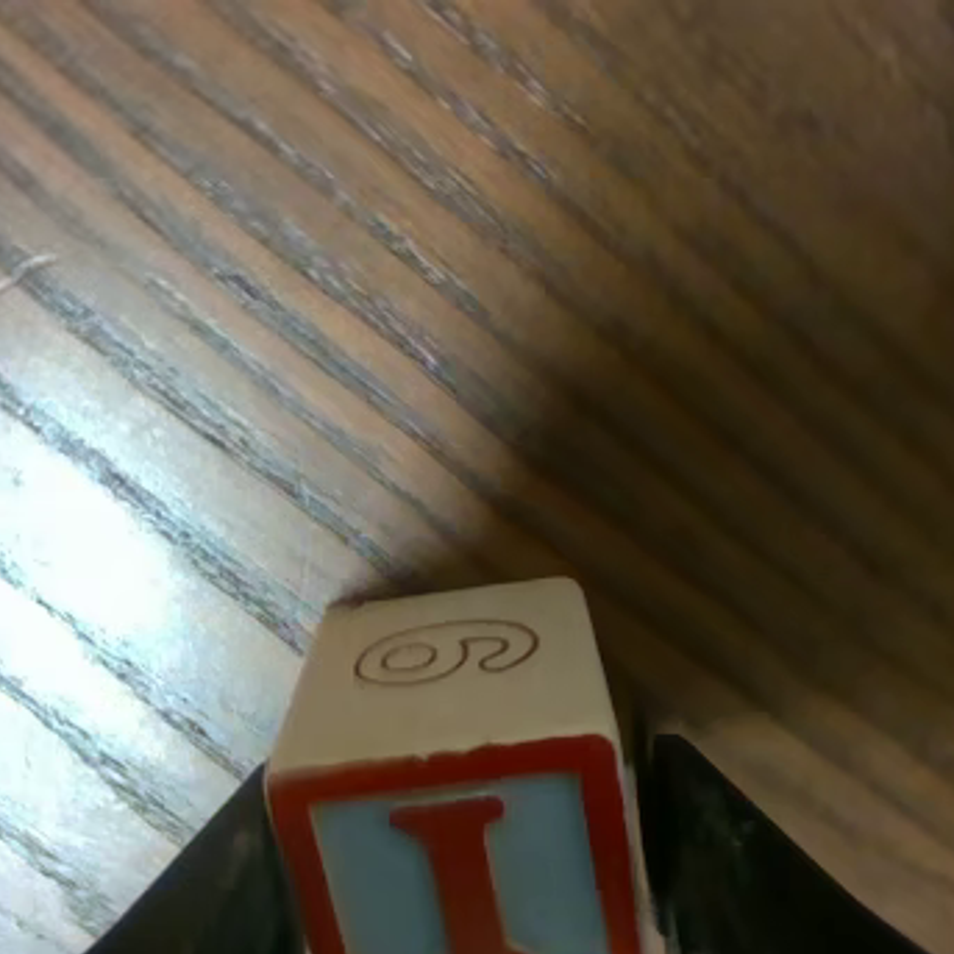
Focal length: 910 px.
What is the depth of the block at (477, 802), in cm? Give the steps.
Physical size: about 2.9 cm
Opposite edges: (277, 830), (625, 783)
Apparent size = sqrt((625 - 277)^2 + (830 - 783)^2) = 351 px
Depth = focal length * physical size / apparent size = 910 * 2.9 / 351 = 7.5 cm
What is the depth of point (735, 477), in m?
0.095
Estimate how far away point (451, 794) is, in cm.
7.5
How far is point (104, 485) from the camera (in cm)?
9.8
